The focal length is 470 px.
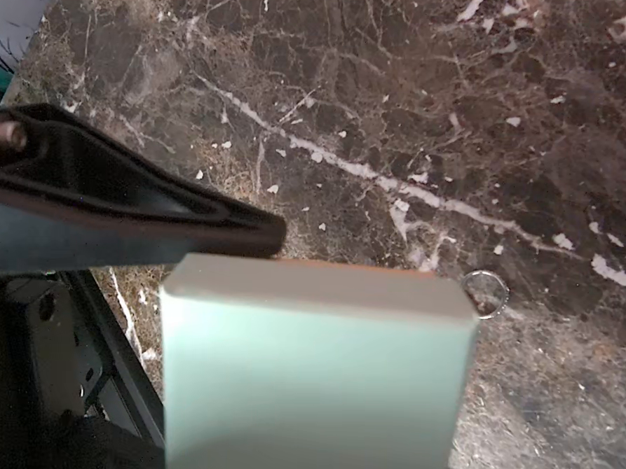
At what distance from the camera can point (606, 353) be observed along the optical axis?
208 mm

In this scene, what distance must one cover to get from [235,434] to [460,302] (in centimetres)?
4.4

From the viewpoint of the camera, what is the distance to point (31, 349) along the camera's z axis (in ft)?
0.43

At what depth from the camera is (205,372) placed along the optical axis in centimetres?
8.0

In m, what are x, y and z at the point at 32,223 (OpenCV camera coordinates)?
(-0.051, -0.002, 0.083)

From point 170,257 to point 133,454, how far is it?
93 millimetres

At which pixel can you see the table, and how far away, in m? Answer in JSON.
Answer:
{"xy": [571, 53], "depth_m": 0.229}

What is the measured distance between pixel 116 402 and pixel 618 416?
326mm

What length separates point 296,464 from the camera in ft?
0.27

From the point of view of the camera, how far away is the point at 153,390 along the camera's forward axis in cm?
34.2

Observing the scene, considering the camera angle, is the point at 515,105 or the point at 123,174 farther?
the point at 515,105

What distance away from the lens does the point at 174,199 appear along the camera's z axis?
11.1cm

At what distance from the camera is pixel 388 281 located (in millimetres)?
86

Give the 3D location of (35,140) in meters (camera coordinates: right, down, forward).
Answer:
(-0.068, -0.021, 0.112)

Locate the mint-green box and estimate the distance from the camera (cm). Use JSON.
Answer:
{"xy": [317, 417], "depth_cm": 8.1}

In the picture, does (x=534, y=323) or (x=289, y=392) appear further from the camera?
(x=534, y=323)

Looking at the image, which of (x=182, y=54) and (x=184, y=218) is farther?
(x=182, y=54)

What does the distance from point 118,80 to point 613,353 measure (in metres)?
0.41

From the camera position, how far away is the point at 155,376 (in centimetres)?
34.3
